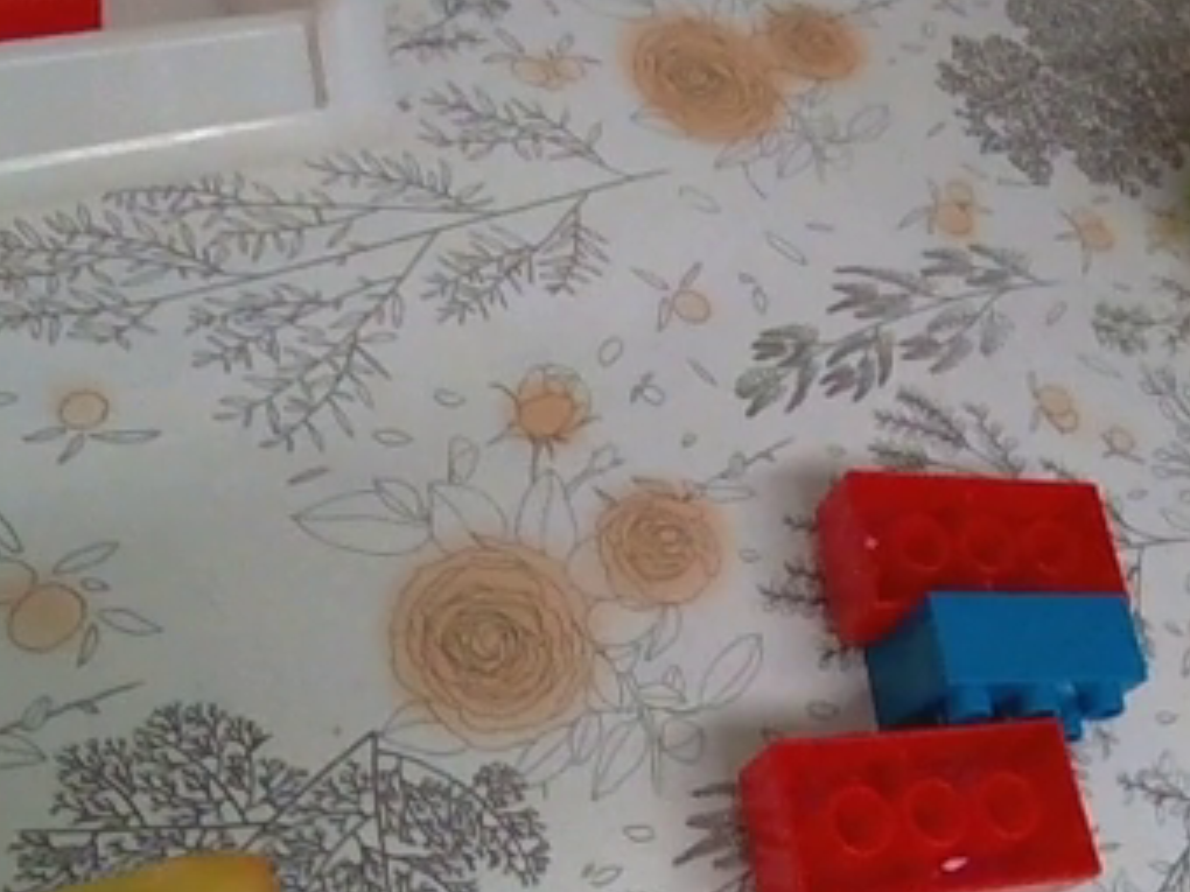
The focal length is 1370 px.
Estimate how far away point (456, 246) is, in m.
0.310
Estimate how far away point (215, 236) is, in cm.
28.8
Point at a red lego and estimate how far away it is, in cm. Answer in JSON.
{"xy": [890, 827], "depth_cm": 25.1}
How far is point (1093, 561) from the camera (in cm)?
30.2
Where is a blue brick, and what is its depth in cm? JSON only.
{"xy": [974, 655], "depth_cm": 26.7}
